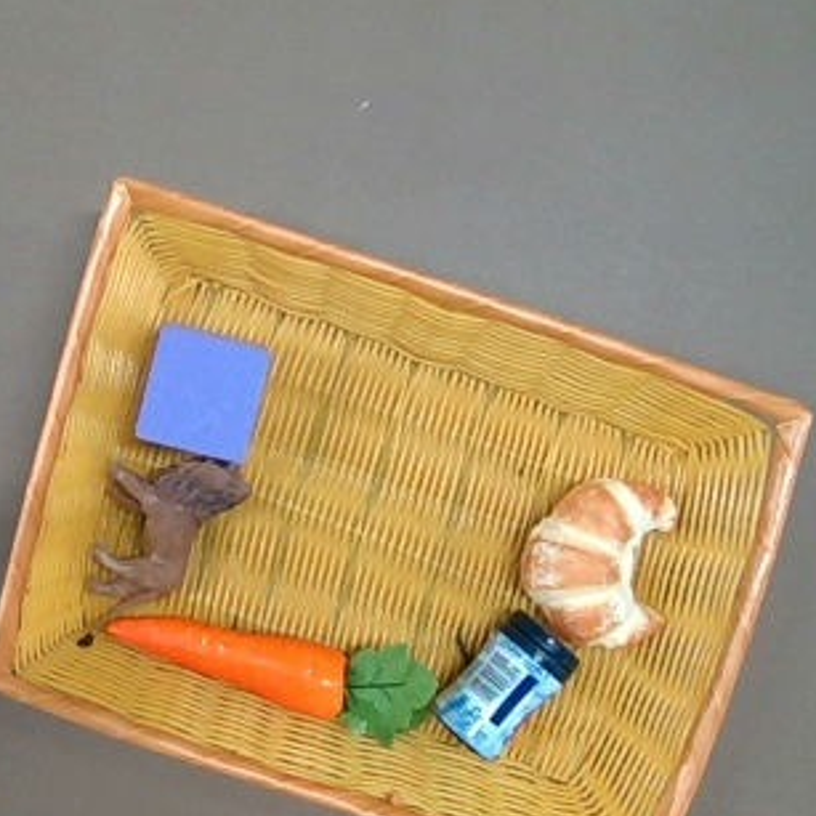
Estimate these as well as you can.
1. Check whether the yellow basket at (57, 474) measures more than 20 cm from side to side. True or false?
true
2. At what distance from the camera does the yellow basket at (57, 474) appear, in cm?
Measured from the camera, the yellow basket at (57, 474) is 53.9 cm away.
